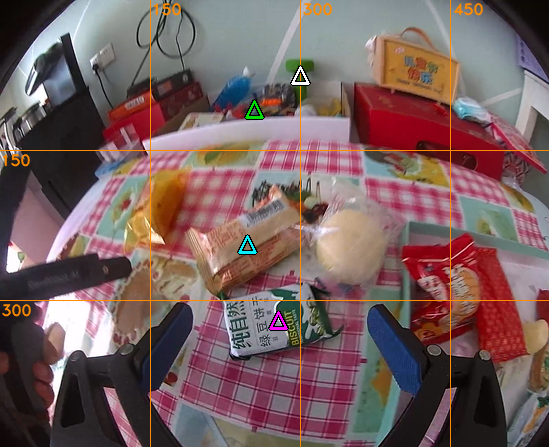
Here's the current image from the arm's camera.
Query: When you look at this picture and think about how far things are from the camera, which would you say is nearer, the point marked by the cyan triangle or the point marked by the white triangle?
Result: The point marked by the cyan triangle.
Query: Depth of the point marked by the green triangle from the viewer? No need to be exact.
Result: Around 17 inches.
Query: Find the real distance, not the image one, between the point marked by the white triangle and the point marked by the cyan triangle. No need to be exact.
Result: Around 19 inches.
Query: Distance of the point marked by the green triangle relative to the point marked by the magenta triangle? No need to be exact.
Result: Around 18 inches.
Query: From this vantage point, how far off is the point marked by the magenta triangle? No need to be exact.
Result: Around 5 inches.
